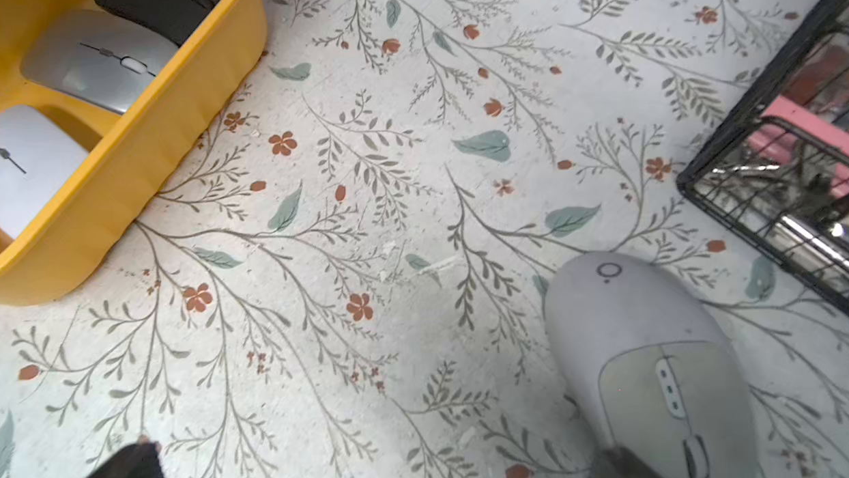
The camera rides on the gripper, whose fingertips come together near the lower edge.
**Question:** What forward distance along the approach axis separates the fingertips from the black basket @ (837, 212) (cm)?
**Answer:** 13.7 cm.

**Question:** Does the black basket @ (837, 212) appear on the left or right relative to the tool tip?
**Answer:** Right.

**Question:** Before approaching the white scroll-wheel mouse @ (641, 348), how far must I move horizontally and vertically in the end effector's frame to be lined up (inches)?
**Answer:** Right by 4.2 in, down by 1.8 in.

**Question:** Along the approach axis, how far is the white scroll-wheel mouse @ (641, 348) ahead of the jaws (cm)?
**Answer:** 8.4 cm.

